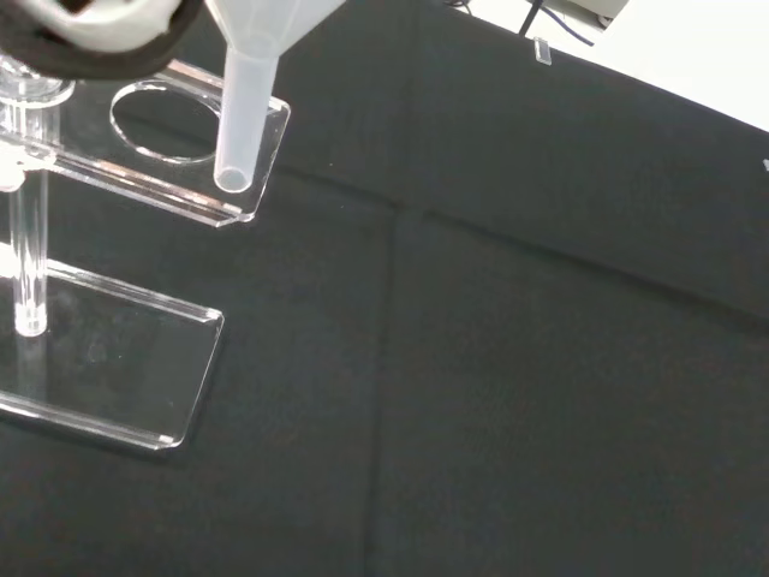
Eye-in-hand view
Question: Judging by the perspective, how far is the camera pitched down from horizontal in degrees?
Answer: 46

